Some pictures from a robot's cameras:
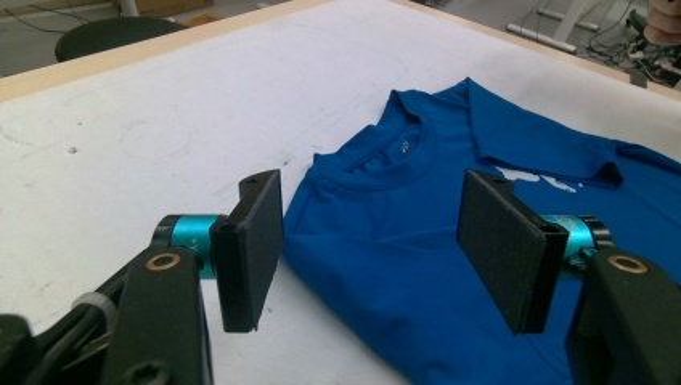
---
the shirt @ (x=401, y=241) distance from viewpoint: 220 millimetres.
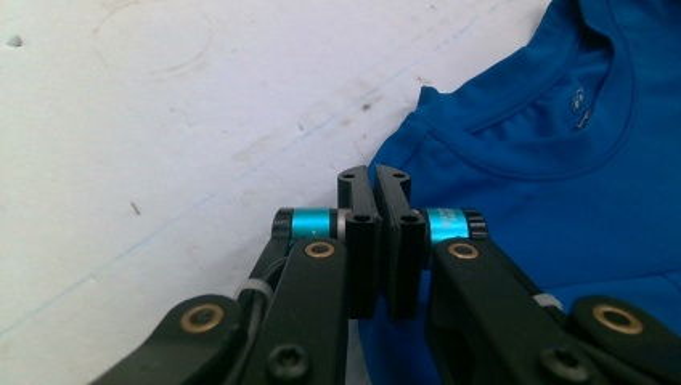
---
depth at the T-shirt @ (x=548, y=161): 138 millimetres.
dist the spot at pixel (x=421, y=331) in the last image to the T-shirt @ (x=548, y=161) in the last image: 93 millimetres.
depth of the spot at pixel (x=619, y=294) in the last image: 110 millimetres.
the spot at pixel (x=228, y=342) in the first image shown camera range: 168 millimetres.
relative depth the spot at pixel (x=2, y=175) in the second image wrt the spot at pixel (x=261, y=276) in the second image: 44 millimetres.
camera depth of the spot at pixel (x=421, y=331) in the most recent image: 88 millimetres.
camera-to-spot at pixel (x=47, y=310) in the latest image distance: 101 millimetres.
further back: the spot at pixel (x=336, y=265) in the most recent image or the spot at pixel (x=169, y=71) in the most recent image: The spot at pixel (x=169, y=71) in the most recent image.
